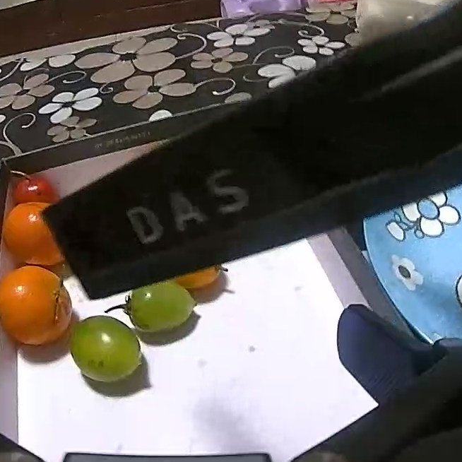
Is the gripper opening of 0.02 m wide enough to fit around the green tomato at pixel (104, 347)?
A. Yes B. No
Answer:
B. No
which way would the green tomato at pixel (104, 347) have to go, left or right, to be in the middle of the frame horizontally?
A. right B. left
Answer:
A. right
